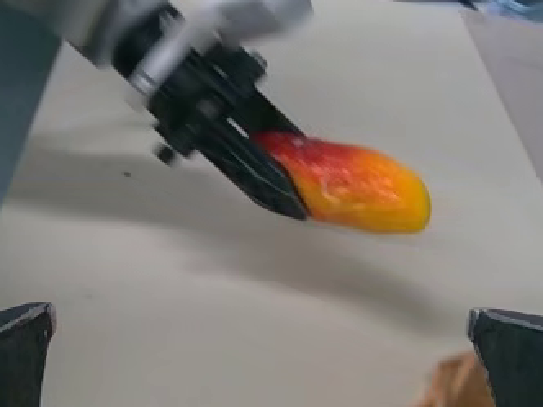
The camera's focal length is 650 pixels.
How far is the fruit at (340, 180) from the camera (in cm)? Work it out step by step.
Physical size ≈ 4.3 cm
Edges: (331, 223), (348, 146)
Size in pixels = √((348 - 331)² + (223 - 146)²) = 79 px
Distance = focal length · physical size / size in pixels = 650 · 4.3 / 79 = 35.4 cm
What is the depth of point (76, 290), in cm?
36.2
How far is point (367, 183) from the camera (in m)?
0.34
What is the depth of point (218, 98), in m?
0.34
